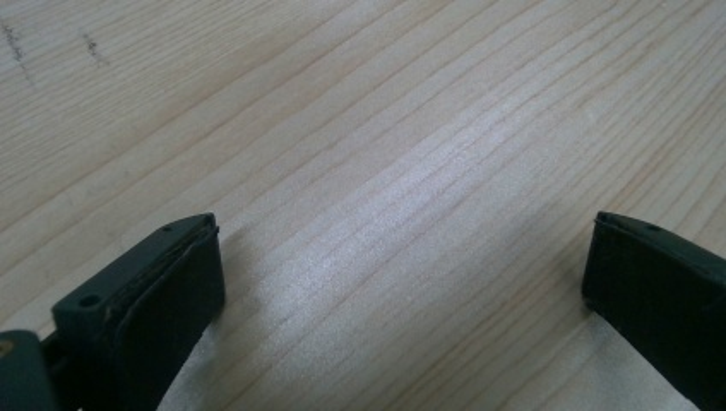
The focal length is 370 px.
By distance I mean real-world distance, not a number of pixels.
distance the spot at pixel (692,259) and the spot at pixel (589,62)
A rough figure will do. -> They're about 3 in apart.
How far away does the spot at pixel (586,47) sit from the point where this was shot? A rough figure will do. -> That's 5 in.
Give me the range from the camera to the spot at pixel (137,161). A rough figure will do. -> Its depth is about 4 in.
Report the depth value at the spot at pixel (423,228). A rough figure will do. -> It's 4 in away.
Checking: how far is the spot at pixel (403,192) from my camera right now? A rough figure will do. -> 4 in or so.
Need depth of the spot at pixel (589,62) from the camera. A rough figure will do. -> The camera is 5 in from the spot at pixel (589,62).
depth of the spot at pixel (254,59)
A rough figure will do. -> It's 5 in away.
